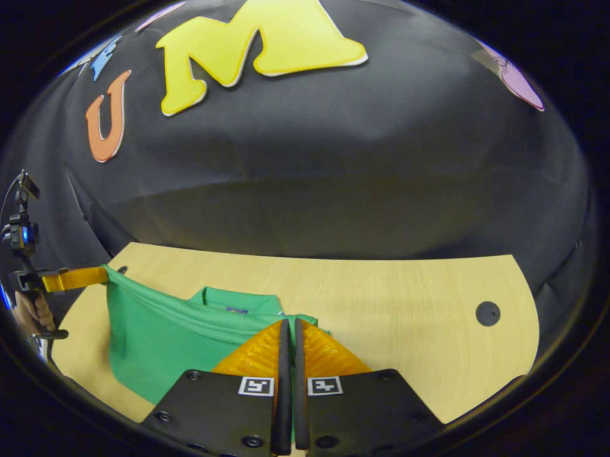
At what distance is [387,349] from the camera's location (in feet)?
0.652

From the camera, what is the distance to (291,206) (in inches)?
12.42

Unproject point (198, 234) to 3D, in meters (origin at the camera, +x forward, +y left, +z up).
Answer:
(0.414, 0.238, -0.014)

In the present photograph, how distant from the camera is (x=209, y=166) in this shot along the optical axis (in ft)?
0.968

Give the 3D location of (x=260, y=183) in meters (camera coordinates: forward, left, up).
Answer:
(0.299, 0.067, 0.078)

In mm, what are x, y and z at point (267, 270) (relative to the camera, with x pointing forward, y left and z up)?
(369, 70, -90)

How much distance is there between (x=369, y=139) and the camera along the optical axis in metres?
0.224

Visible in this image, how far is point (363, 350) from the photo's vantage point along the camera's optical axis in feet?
0.674

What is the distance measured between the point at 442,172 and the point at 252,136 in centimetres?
26.8

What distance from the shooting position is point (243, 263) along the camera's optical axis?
395 mm

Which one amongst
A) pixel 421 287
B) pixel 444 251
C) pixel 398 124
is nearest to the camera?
pixel 398 124

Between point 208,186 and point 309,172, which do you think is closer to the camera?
point 309,172

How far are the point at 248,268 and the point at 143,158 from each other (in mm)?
357

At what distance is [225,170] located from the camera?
0.294 m

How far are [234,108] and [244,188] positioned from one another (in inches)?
5.75

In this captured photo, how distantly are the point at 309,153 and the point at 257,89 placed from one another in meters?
0.128

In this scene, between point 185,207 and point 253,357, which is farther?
point 185,207

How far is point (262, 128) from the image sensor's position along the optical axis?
0.794ft

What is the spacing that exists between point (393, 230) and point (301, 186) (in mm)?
165

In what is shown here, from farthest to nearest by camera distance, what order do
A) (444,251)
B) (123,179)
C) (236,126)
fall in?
(123,179), (444,251), (236,126)

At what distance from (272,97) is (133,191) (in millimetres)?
424

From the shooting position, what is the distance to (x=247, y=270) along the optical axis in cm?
37.4

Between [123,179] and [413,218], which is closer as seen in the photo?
[413,218]
